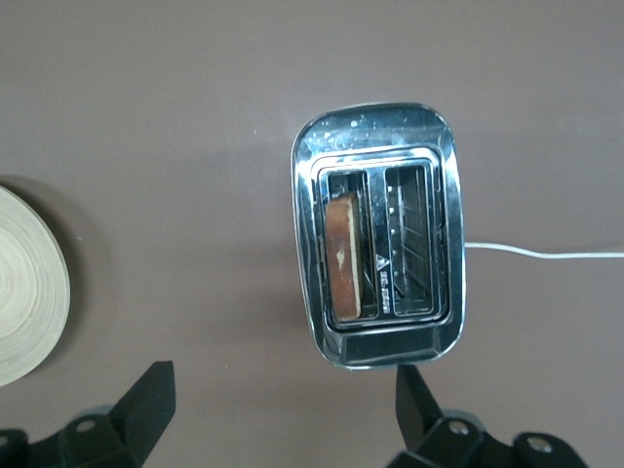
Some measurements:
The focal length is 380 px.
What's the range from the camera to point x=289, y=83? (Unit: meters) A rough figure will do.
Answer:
0.51 m.
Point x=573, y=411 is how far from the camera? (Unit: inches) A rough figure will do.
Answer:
About 22 in from the camera.
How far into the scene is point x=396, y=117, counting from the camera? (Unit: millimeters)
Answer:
It's about 335 mm away.
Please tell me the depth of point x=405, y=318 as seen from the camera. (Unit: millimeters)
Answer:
It's 364 mm away.
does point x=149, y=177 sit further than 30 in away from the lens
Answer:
No
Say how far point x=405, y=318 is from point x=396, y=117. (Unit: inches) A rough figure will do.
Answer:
They're about 7 in apart.
